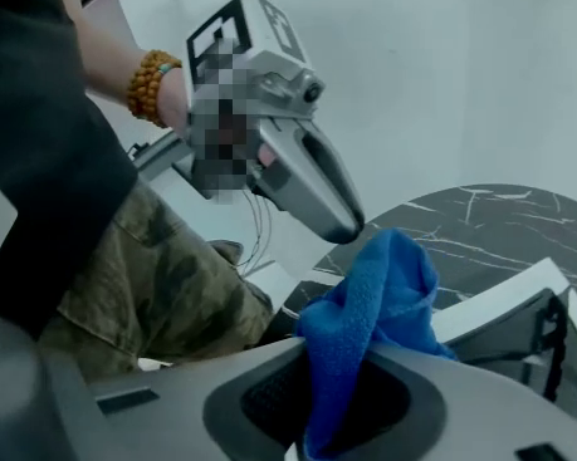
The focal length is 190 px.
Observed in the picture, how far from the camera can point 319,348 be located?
0.246ft

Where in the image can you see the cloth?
(370, 294)

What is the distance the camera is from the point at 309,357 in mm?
78

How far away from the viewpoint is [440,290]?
166mm

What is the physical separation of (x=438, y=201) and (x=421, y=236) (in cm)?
8.9

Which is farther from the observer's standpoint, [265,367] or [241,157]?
[241,157]

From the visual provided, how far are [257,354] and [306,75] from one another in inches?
7.10

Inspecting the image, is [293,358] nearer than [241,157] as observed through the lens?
Yes

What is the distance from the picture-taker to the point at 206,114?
11.2 cm

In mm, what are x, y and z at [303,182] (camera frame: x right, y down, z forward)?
(9, -30, 117)

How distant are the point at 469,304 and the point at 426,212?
0.206 metres

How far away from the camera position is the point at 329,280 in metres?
0.246

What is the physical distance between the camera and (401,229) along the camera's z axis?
25.2cm

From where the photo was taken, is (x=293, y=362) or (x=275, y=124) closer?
(x=293, y=362)

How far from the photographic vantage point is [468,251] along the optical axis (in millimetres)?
177

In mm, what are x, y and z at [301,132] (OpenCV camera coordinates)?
(7, -73, 136)

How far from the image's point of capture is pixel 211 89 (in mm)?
101

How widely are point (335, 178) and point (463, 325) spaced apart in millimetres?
149
